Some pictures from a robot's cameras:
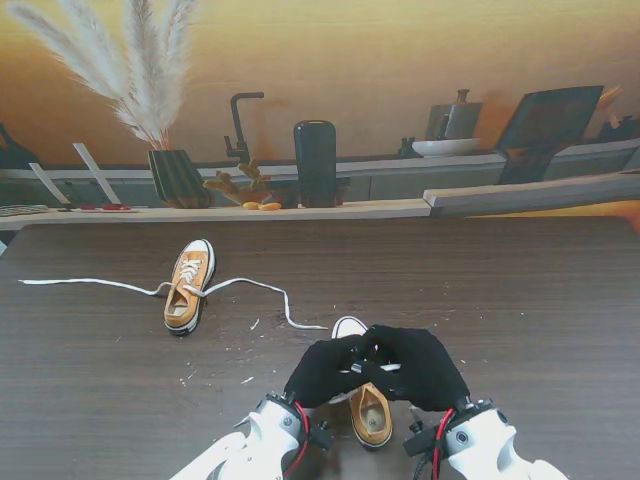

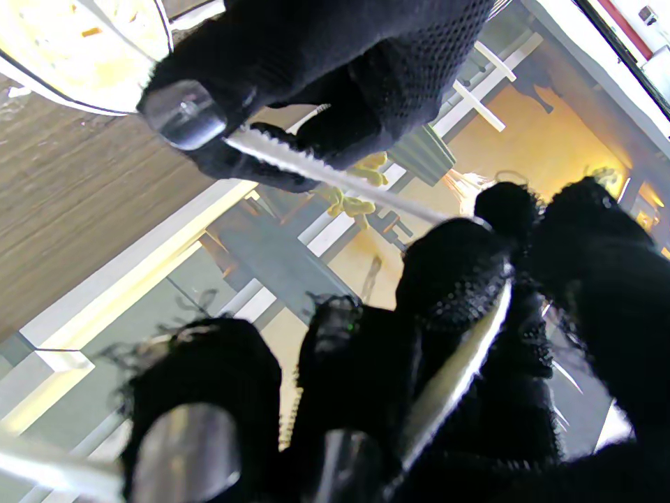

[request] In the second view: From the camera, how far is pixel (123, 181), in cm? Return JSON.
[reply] {"answer_cm": 39.5}
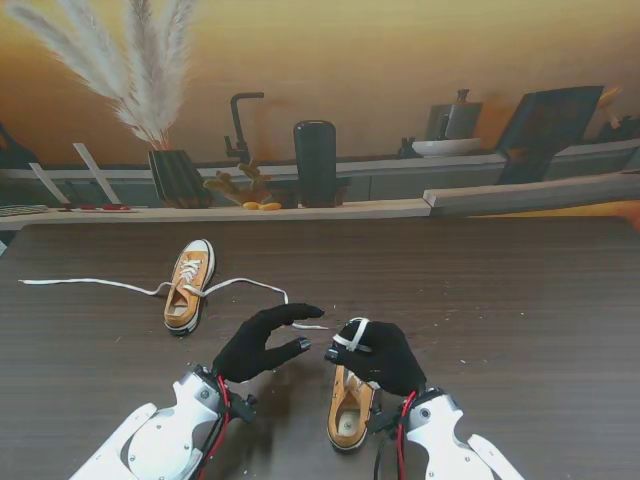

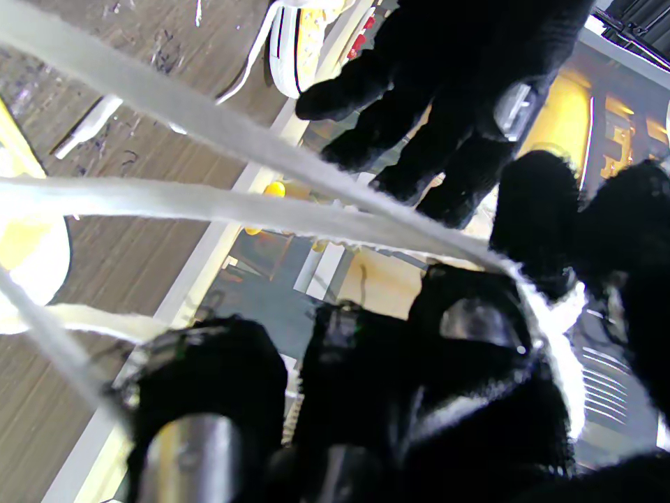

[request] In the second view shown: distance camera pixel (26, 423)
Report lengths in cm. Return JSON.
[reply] {"answer_cm": 47.0}
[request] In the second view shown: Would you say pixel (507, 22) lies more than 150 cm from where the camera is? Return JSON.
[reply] {"answer": false}
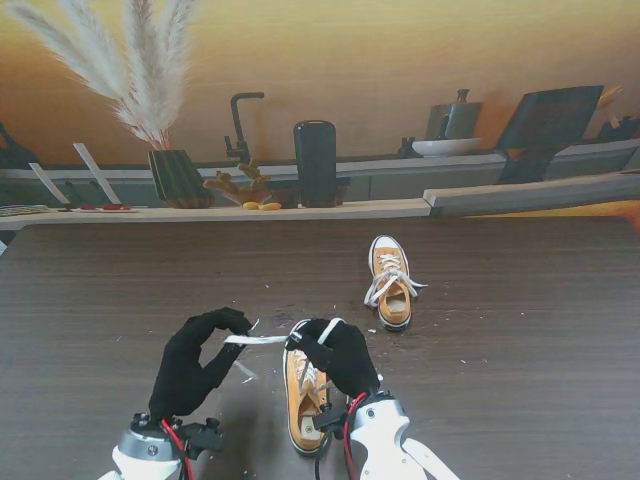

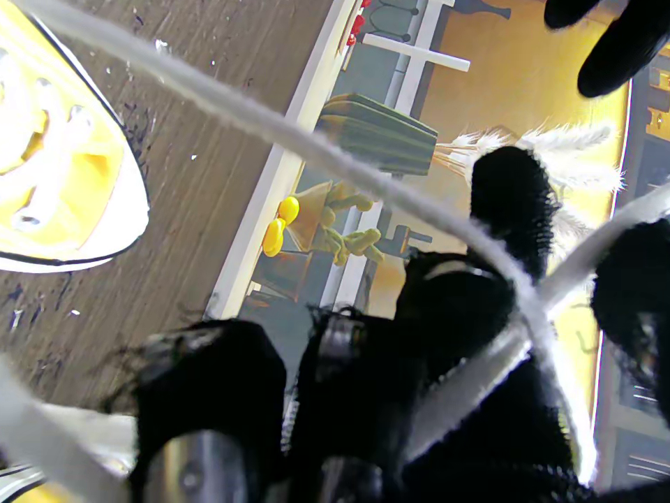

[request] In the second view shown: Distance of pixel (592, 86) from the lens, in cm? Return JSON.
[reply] {"answer_cm": 73.5}
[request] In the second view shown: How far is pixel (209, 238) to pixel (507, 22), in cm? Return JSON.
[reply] {"answer_cm": 69.8}
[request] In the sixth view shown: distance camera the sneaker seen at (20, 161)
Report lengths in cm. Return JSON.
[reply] {"answer_cm": 13.0}
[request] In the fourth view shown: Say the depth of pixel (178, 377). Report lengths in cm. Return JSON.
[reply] {"answer_cm": 6.7}
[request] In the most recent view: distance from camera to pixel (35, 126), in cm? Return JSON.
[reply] {"answer_cm": 13.1}
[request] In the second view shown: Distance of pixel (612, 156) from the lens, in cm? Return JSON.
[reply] {"answer_cm": 71.2}
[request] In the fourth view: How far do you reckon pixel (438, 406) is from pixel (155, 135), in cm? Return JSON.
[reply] {"answer_cm": 31.4}
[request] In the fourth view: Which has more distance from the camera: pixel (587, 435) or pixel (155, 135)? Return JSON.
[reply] {"answer": "pixel (587, 435)"}
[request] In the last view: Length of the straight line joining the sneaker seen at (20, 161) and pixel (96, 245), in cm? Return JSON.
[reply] {"answer_cm": 5.4}
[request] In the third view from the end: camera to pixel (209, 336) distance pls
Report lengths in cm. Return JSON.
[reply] {"answer_cm": 7.2}
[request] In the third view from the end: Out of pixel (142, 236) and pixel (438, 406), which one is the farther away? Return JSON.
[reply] {"answer": "pixel (142, 236)"}
